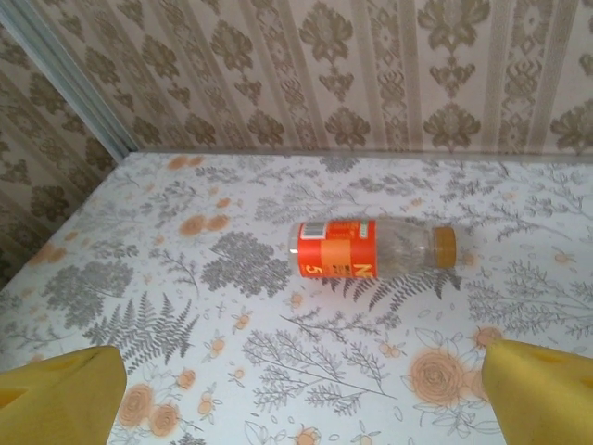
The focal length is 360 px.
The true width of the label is 2.9 inches.
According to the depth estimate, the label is 13.5 inches from the camera.
